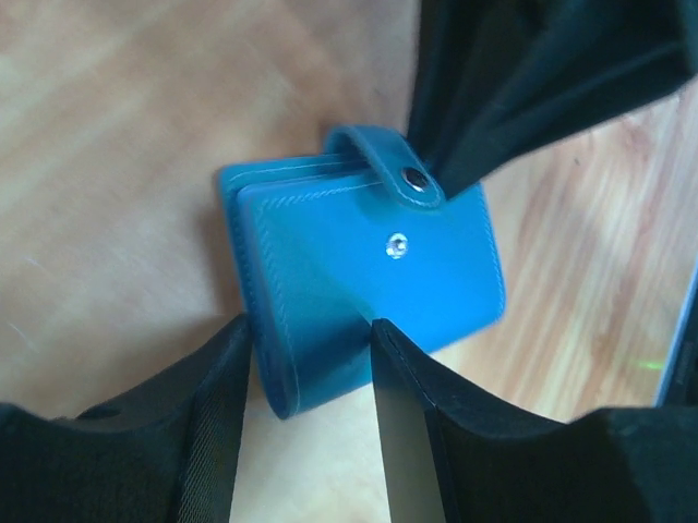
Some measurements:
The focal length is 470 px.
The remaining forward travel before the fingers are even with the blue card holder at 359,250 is 1.9 centimeters.
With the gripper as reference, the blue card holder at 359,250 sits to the right.
